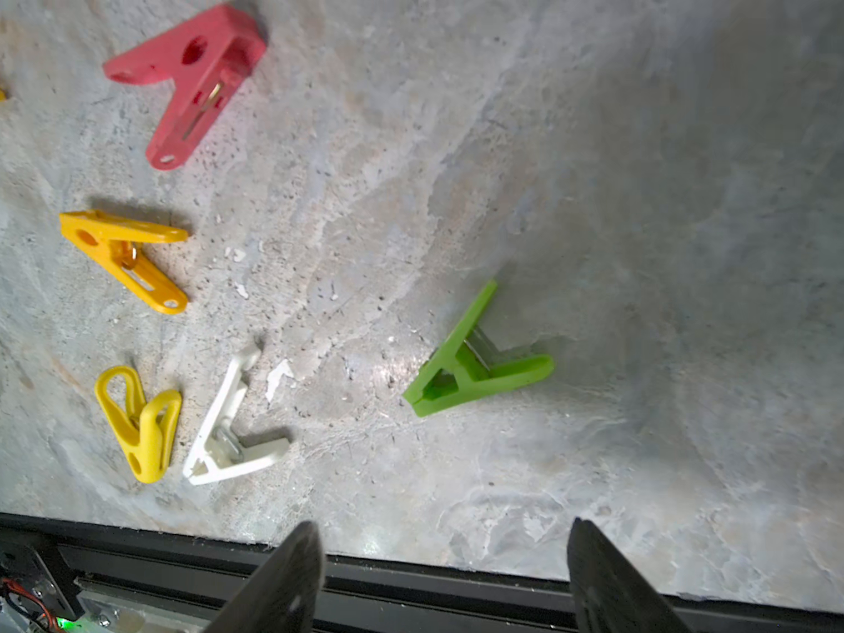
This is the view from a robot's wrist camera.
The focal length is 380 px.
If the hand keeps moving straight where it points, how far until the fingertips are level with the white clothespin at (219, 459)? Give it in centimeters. 5.6cm.
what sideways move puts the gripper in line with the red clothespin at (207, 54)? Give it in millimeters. Left by 67mm.
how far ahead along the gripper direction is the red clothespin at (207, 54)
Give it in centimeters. 6.6cm.
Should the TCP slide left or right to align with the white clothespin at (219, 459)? Left.
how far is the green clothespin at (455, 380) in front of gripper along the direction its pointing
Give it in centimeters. 3.6cm.
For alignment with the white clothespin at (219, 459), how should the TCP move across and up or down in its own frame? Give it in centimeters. Left by 9.4cm and down by 3.0cm.
